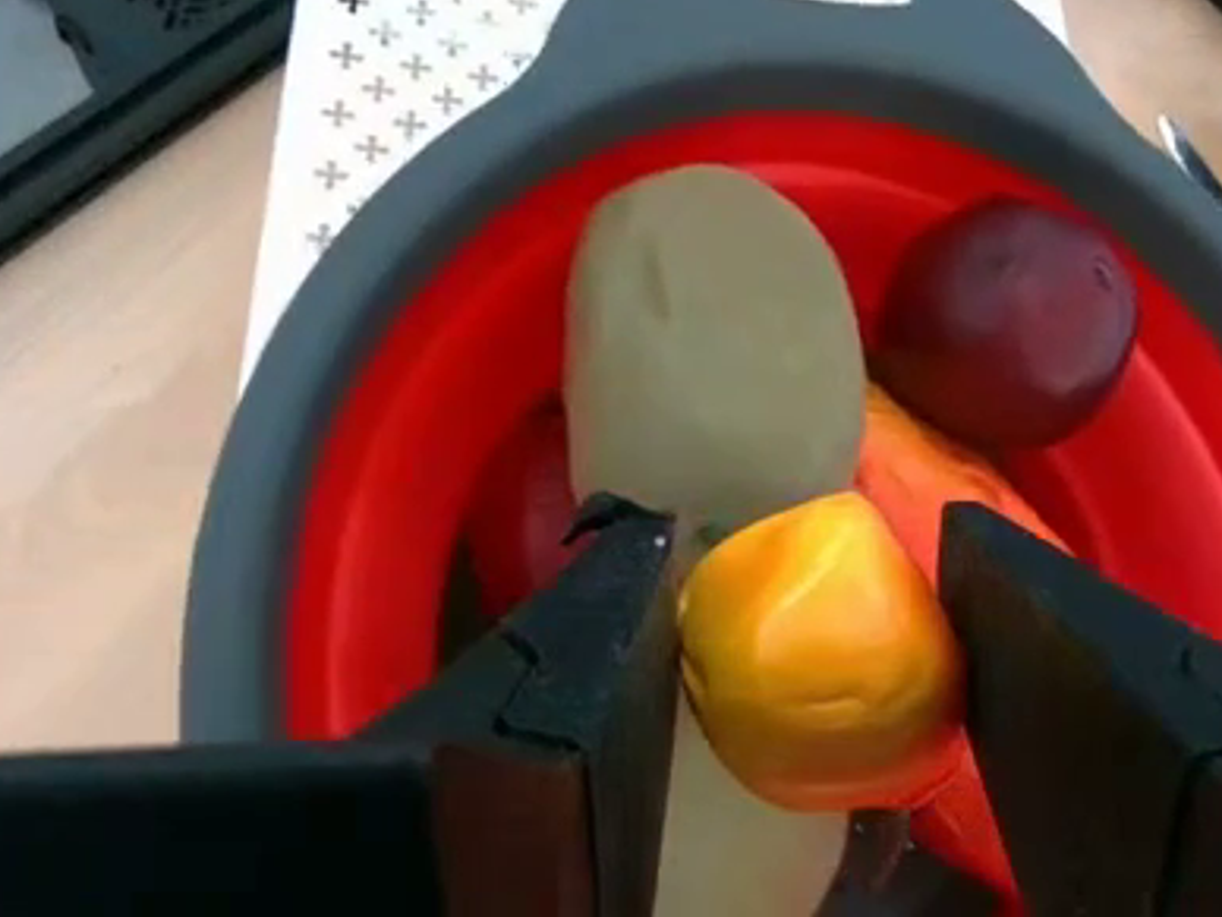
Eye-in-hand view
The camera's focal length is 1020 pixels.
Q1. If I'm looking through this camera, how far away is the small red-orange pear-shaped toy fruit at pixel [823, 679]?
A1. Around 86 mm.

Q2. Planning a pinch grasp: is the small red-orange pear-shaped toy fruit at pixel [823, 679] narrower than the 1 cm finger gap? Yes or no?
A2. No

